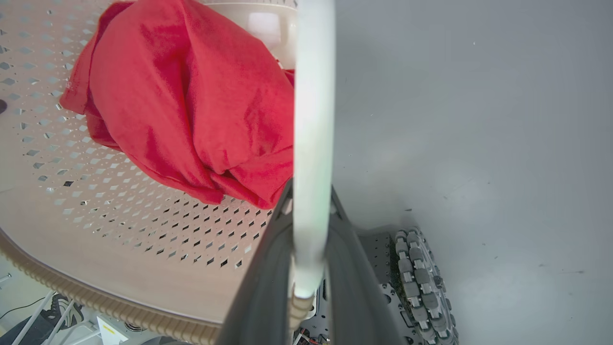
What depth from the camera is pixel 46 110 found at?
23.8 centimetres

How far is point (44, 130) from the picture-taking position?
0.235m

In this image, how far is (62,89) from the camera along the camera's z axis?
248mm

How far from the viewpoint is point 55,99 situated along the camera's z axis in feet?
0.804

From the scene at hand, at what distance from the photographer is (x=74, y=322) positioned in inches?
19.69

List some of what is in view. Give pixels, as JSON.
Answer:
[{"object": "perforated walls", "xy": [119, 230]}, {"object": "red cloth", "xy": [192, 96]}]
